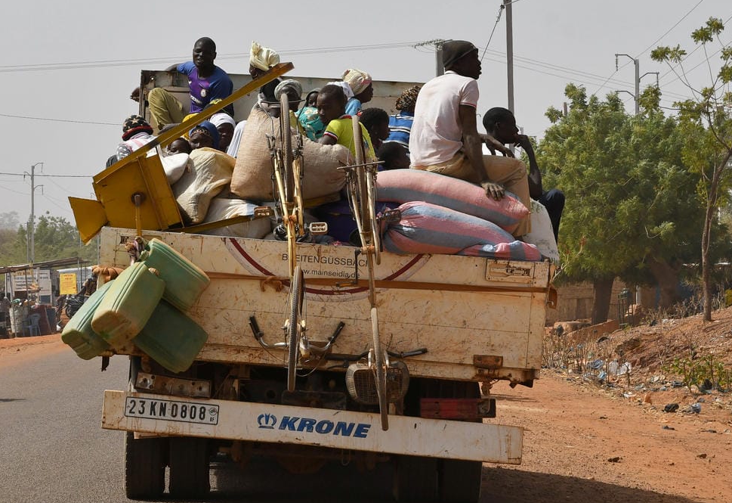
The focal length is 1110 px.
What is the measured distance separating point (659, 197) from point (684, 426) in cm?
1980

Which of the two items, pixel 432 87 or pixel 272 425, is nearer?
pixel 272 425

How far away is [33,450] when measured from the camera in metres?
8.47

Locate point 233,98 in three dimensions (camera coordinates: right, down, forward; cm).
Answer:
(-72, -83, 609)

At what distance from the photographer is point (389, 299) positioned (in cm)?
570

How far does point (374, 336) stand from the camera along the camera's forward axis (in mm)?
4774

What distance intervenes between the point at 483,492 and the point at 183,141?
314 centimetres

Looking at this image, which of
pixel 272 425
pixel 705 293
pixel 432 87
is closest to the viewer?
pixel 272 425

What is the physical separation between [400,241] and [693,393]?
9785 mm

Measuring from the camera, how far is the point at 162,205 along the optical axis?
605 centimetres

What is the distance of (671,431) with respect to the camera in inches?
453

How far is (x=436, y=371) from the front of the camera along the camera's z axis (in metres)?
5.80

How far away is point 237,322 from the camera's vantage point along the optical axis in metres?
5.69

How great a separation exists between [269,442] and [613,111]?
1117 inches

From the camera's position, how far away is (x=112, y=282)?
5.43 metres

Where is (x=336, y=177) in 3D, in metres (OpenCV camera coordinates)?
(-0.16, -0.41, 6.19)

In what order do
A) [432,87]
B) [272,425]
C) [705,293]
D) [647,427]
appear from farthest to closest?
[705,293] → [647,427] → [432,87] → [272,425]

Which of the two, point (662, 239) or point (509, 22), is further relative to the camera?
point (662, 239)

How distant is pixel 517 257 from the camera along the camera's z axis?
5804 mm

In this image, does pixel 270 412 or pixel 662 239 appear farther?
pixel 662 239

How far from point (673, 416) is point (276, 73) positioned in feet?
28.6

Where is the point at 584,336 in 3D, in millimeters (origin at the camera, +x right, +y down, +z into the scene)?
(5301, 2054, 27057)

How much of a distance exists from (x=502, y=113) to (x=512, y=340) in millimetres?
2333
